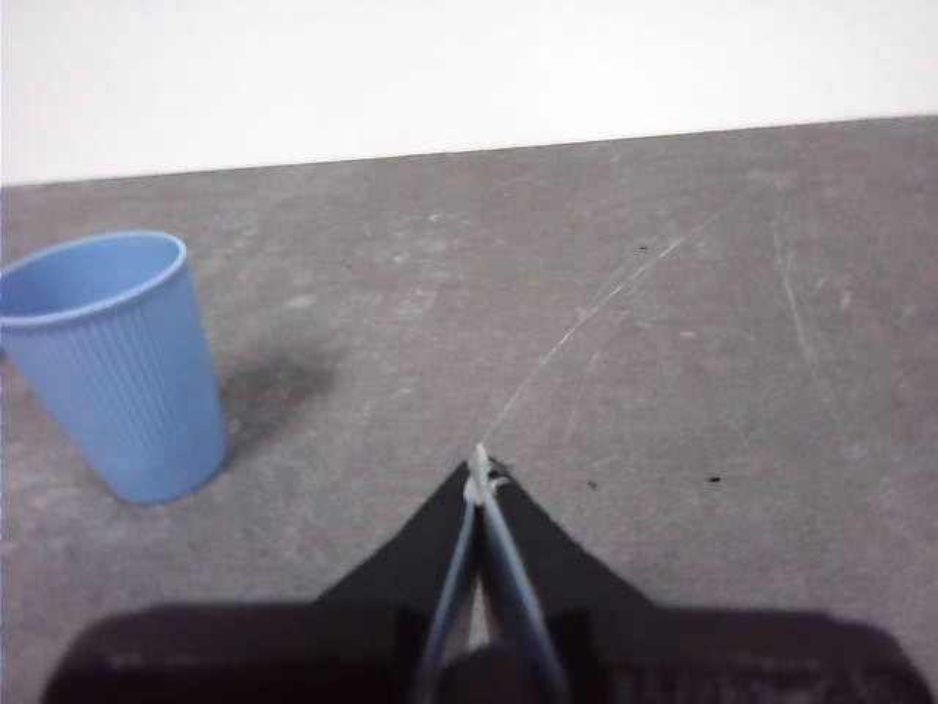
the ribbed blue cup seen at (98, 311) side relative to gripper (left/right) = Left
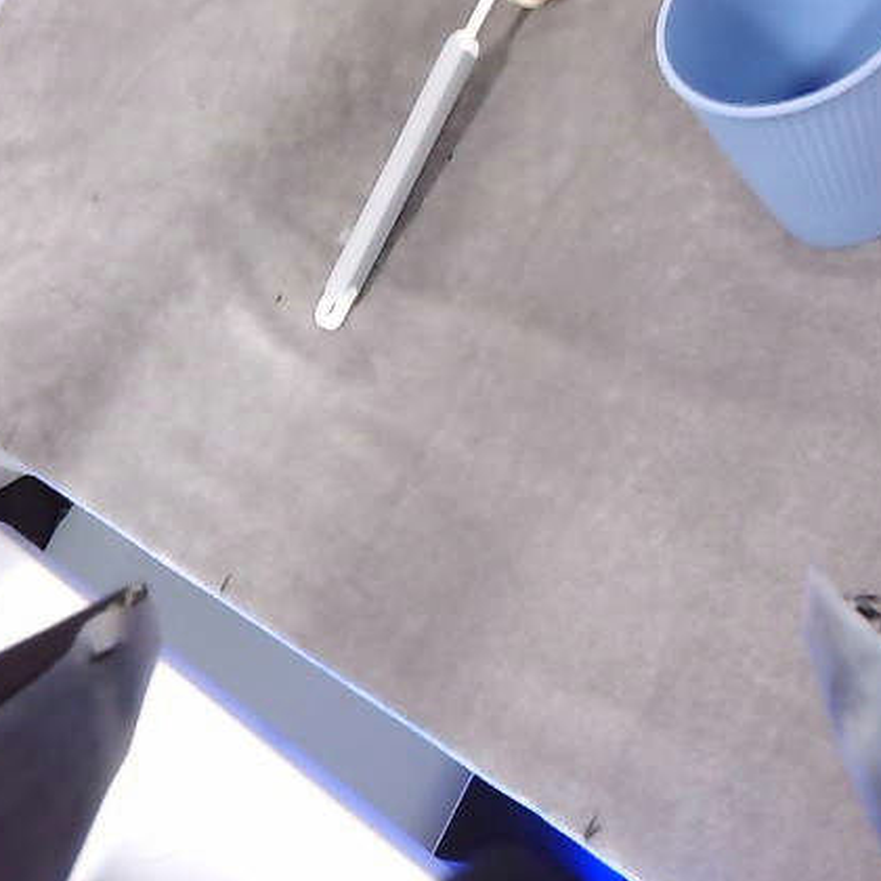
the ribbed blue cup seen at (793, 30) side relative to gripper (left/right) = Right
